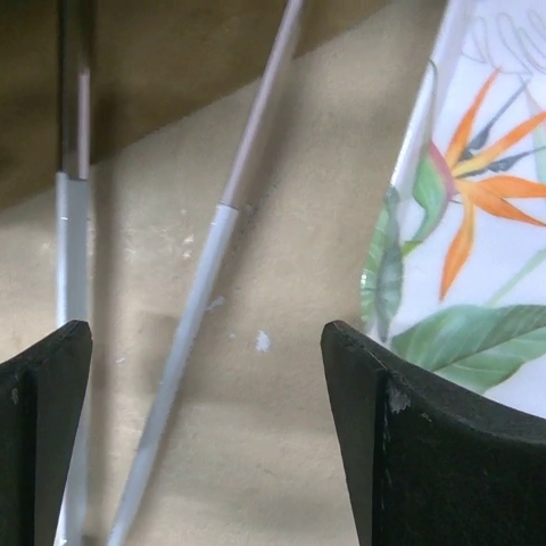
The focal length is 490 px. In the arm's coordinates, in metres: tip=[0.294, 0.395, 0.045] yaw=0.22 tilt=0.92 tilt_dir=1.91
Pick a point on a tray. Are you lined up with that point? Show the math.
Tray: at (522, 283)
Where the gripper would land, going straight down: (220, 324)
Offset right in the picture ≈ 0.102 m
Offset up in the picture ≈ 0.014 m
Picture right, in the arm's axes = (cos(yaw), sin(yaw)) = (cos(0.22), sin(0.22)) = (0.976, 0.218)
Picture up, in the arm's axes = (-sin(yaw), cos(yaw)) = (-0.218, 0.976)
Move = offset right × picture right + offset up × picture up = 0.102 × (0.976, 0.218) + 0.014 × (-0.218, 0.976) = (0.096, 0.036) m
Target = tip + move = (0.294, 0.395) + (0.096, 0.036) = (0.390, 0.431) m
Length of the move = √(0.096² + 0.036²) = 0.103 m
Lined up (within 0.02 m)? 0.103 ≥ 0.02, so no
